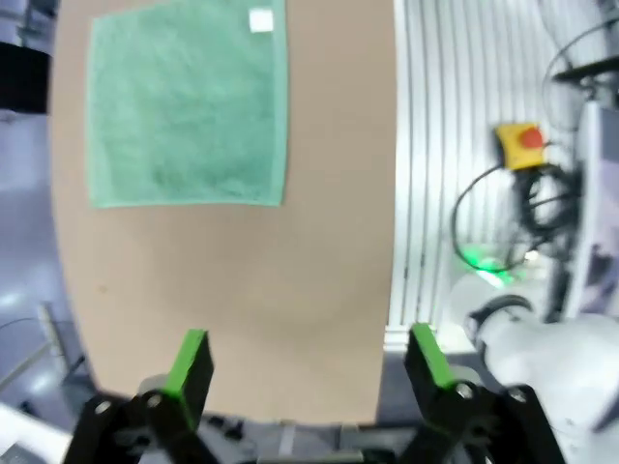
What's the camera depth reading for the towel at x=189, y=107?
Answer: approx. 470mm
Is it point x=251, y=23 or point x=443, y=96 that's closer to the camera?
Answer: point x=251, y=23
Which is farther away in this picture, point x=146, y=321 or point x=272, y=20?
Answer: point x=146, y=321
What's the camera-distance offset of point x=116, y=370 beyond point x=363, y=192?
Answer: approx. 132mm
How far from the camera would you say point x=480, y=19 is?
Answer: approx. 515mm
